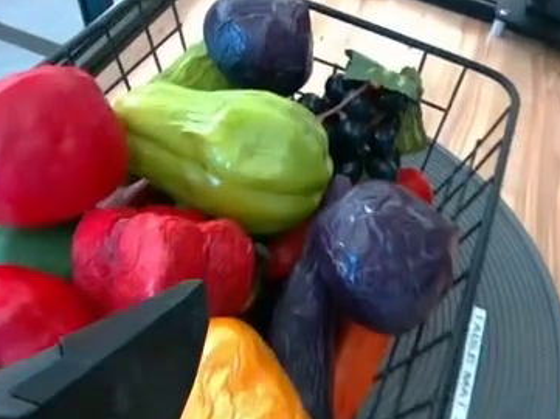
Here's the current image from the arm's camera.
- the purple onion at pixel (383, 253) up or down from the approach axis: down
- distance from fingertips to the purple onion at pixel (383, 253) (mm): 86
